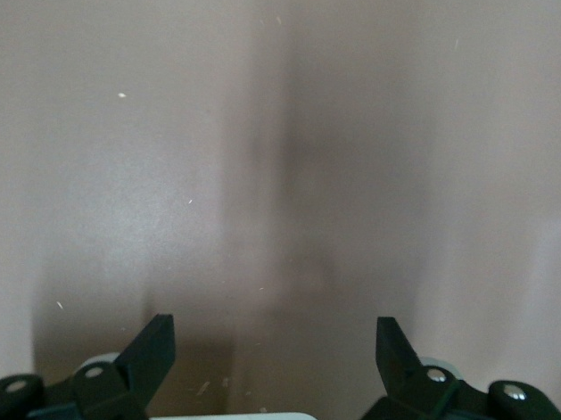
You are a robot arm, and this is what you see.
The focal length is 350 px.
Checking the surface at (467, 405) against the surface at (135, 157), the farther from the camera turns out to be the surface at (135, 157).
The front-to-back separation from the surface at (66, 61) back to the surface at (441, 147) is fifty-seven millimetres.
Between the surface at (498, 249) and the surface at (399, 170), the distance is one hundred forty-three millimetres.
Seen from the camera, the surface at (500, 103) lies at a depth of three hundred forty-one millimetres.
